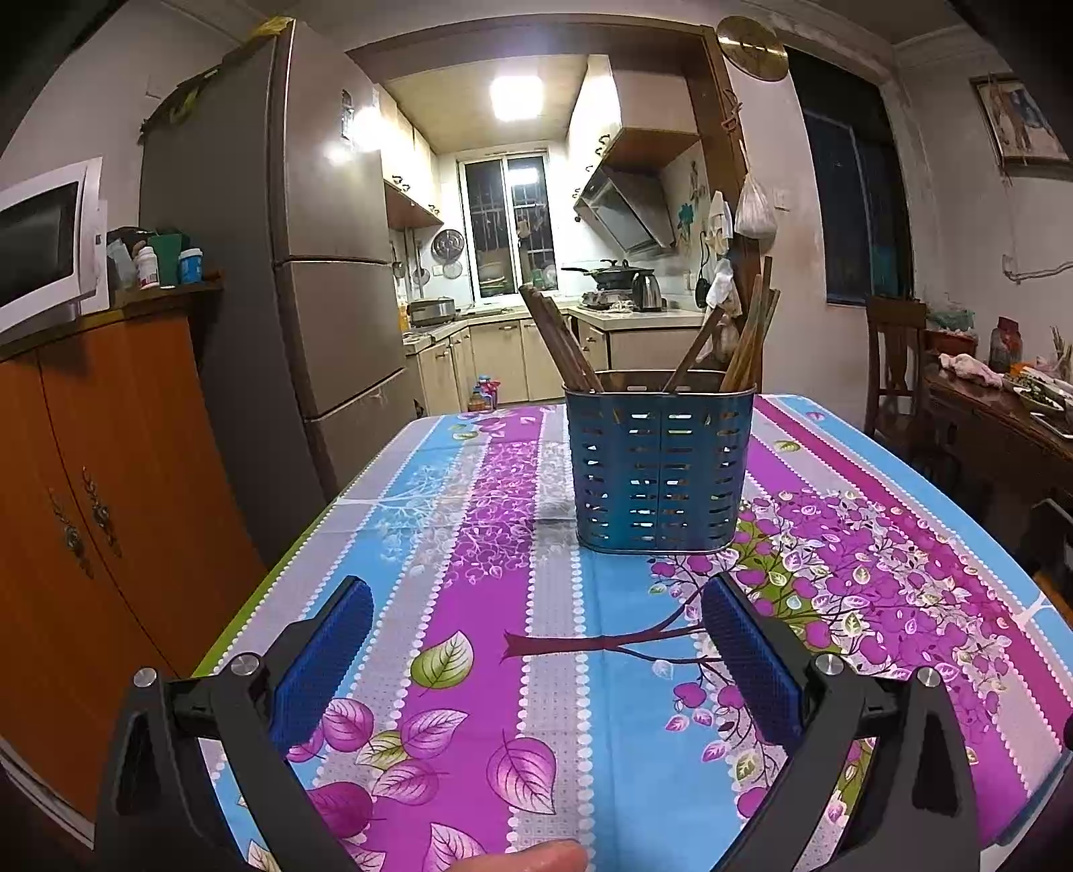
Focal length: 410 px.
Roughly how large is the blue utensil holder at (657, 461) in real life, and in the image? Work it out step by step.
True size ≈ 15.9 cm
Edge pixels: (660, 371), (660, 553)
Size in pixels = 553 − 371 = 182 px
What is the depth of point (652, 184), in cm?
195.8
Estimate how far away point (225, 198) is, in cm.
61.0
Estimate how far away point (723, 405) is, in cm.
27.6
